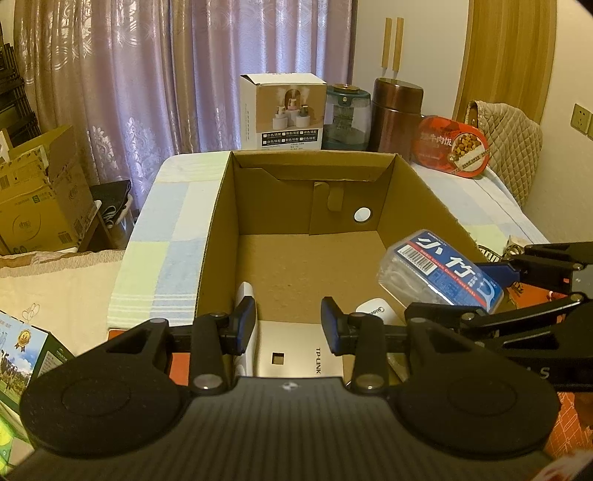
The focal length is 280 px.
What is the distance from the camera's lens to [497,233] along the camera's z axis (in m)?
0.418

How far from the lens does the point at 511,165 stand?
26.59 inches

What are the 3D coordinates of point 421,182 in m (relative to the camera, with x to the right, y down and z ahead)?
(0.144, -0.057, 0.276)

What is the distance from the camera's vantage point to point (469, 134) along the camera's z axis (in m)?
0.531

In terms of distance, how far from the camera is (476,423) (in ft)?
0.124

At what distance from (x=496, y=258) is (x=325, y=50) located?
4.273ft

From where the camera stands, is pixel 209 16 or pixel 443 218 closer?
pixel 443 218

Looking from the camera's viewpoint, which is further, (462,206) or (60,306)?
(60,306)

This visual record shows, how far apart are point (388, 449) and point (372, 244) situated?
360mm

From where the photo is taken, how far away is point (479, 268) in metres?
0.160

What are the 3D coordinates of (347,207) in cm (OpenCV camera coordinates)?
(7.8, -3.8, 37.1)

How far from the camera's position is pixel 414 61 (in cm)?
73.3

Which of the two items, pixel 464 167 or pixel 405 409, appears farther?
pixel 464 167

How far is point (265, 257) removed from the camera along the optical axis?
35.6 cm

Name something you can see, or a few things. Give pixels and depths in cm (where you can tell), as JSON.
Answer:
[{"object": "cardboard box", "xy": [222, 221]}, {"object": "router", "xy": [296, 355], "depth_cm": 24.5}, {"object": "cloth", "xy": [167, 229], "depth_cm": 39.2}]

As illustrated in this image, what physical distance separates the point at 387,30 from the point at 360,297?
1.030 m

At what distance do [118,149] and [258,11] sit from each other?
3.410ft

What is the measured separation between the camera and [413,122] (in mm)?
518
